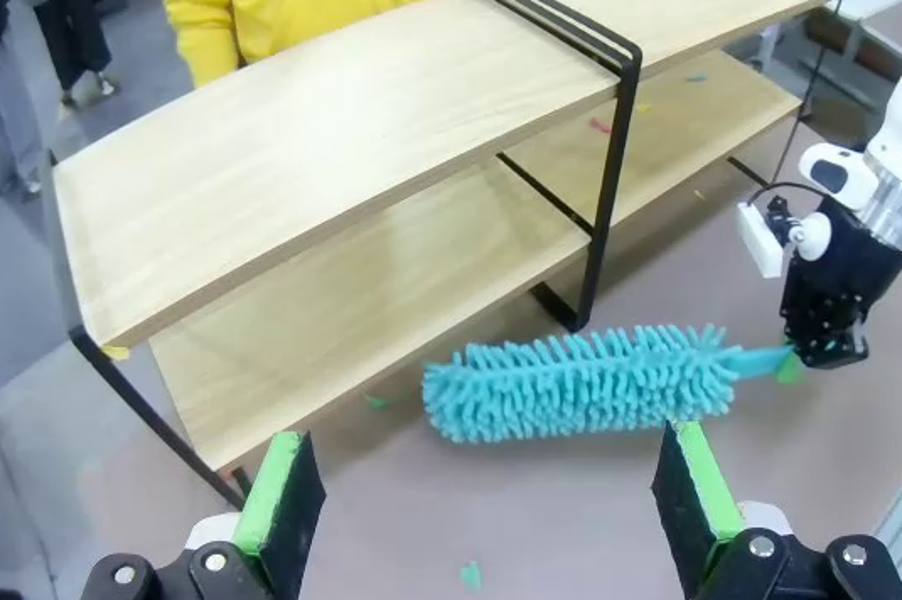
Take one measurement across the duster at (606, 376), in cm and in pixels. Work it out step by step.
True size: about 9.0 cm
Endpoints: (602, 332), (612, 431)
Apparent size = sqrt((612 - 602)^2 + (431 - 332)^2) = 100 px
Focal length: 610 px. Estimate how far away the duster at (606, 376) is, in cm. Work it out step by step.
Depth = focal length * true size / apparent size = 610 * 9.0 / 100 = 54.9 cm
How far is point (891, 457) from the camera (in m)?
0.58
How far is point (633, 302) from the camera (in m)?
0.72
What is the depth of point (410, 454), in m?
0.61
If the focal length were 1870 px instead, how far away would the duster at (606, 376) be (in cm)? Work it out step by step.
Depth = focal length * true size / apparent size = 1870 * 9.0 / 100 = 168.3 cm
